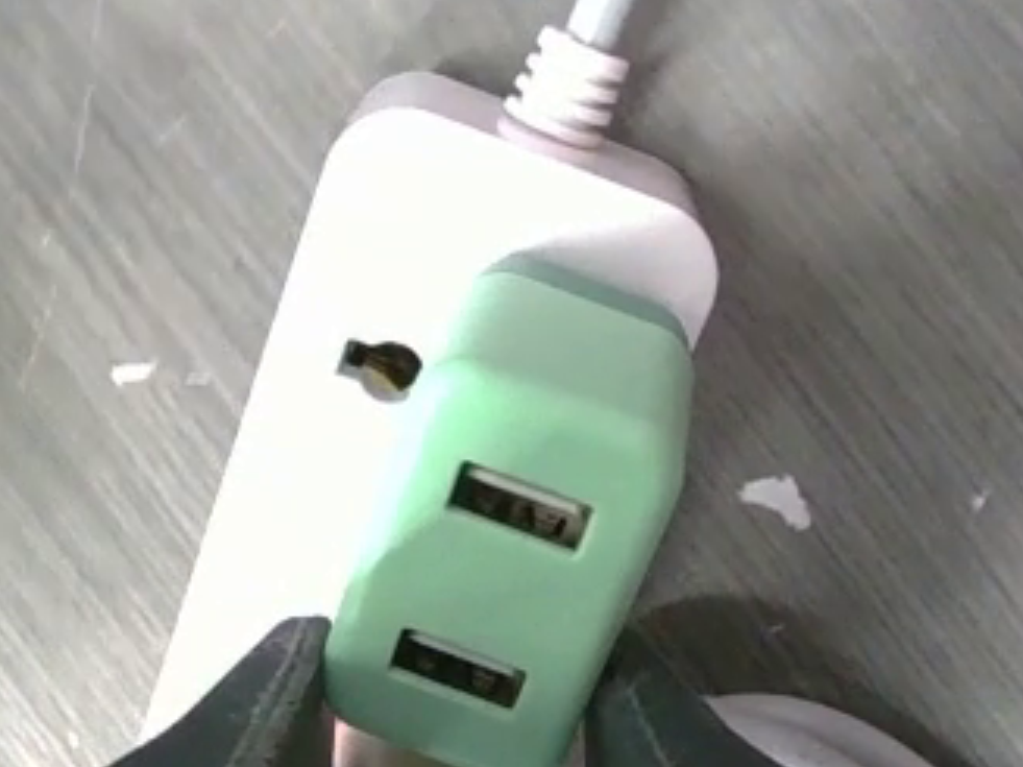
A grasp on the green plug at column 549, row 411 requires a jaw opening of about 26 mm.
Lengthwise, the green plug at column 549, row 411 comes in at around 52 mm.
